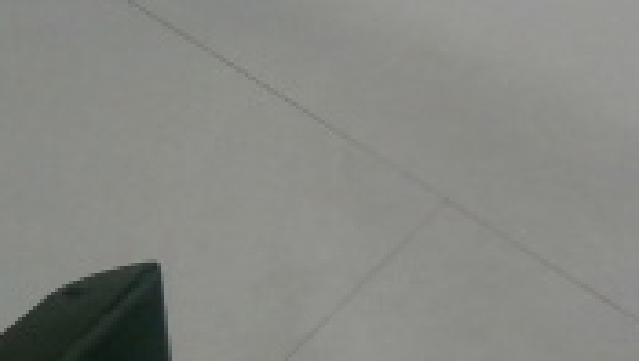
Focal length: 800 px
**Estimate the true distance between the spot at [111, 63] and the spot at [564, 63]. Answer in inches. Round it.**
roughly 4 in

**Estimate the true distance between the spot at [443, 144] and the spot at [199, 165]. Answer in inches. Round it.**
roughly 2 in

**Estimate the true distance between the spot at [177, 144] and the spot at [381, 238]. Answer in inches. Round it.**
roughly 2 in

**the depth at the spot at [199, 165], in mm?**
roughly 186 mm

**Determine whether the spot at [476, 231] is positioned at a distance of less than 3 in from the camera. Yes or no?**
no

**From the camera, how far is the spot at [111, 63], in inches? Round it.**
roughly 8 in

